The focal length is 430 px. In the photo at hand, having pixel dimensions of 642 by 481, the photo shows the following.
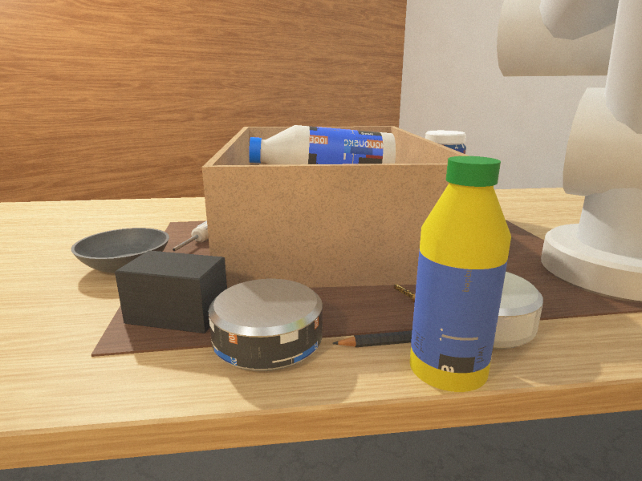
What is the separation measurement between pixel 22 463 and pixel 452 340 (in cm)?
27.0

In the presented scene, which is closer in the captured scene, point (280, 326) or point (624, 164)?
point (280, 326)

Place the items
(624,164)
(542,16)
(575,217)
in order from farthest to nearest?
(575,217) → (542,16) → (624,164)

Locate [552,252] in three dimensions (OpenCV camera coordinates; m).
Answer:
(0.240, 0.012, 0.444)

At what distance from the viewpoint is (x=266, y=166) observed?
1.239 ft

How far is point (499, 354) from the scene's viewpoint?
1.051 feet

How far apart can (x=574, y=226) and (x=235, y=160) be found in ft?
1.356

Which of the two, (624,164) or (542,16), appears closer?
(624,164)

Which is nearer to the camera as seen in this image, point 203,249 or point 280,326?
point 280,326

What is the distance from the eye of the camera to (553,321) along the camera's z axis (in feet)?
1.202

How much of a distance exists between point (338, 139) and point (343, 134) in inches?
0.47

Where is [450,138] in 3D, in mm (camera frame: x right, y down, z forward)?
(184, -145, 607)

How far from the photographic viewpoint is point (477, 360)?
0.275 meters

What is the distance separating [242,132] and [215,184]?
28.6 centimetres

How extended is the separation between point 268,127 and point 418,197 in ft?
1.326

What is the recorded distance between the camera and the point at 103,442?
25.7 cm

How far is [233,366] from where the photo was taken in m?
0.306

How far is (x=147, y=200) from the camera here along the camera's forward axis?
0.741 m

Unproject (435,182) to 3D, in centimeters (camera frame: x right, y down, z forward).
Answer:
(10.5, -5.4, 39.4)

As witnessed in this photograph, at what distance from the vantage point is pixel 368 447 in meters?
1.402

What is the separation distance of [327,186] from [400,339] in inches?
5.88

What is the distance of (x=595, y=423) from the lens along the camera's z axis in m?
1.505

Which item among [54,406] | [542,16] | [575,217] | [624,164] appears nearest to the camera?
[54,406]
